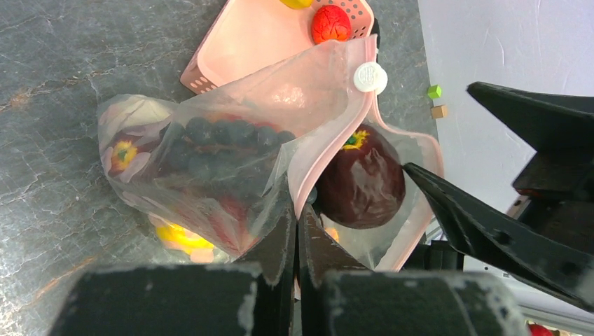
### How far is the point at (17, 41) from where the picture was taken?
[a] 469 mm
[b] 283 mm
[b]

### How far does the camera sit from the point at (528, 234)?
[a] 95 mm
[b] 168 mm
[b]

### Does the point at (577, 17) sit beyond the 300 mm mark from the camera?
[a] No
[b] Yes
[b]

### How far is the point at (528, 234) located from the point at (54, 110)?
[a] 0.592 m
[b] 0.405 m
[b]

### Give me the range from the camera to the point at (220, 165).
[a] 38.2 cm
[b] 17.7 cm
[b]

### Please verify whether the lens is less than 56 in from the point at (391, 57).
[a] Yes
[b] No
[a]

